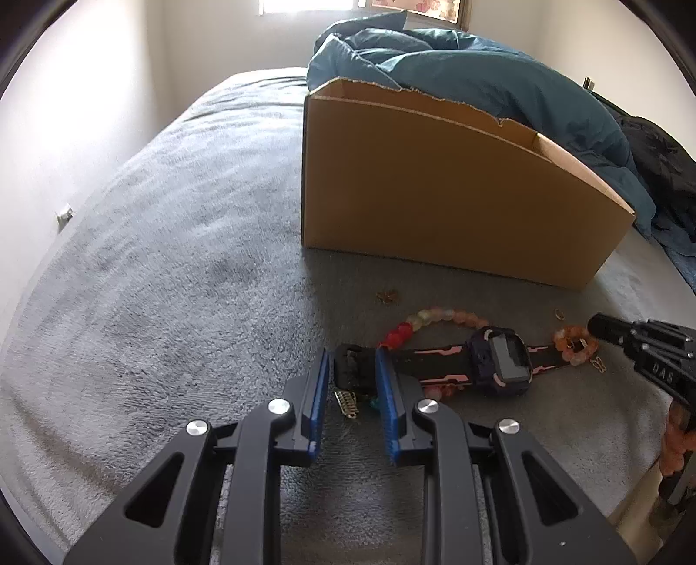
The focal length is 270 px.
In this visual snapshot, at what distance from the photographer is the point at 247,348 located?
0.137 metres

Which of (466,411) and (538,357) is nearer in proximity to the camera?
(466,411)

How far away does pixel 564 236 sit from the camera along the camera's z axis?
6.36 inches

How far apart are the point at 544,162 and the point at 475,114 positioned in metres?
0.222

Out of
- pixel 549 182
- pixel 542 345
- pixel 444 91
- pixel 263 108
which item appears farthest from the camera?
pixel 263 108

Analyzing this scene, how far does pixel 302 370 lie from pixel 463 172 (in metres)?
0.146

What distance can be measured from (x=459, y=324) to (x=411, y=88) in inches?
19.65

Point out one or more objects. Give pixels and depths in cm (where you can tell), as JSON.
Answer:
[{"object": "small charm", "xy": [387, 297], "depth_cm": 17.3}, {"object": "open cardboard box", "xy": [435, 191], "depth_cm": 15.3}, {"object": "teal duvet", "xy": [479, 83], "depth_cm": 36.5}, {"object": "multicoloured bead bracelet", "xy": [435, 317]}, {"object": "dark watch", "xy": [505, 361], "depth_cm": 12.8}, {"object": "clip", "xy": [346, 402], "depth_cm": 12.1}]

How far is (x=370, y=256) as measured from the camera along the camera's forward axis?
198 mm

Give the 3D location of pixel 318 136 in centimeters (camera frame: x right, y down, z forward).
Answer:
(-1.7, -9.0, 13.4)

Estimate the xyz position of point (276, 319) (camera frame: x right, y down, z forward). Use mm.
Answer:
(-42, 15, 152)

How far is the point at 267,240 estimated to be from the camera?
7.76 inches

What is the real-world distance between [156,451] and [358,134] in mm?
199

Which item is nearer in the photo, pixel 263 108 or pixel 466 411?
pixel 466 411

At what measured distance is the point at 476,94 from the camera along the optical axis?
15.17 inches

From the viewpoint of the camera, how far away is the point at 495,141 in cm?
12.0

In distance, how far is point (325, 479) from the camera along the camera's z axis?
0.098 meters

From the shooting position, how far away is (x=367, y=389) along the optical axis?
12.0 centimetres
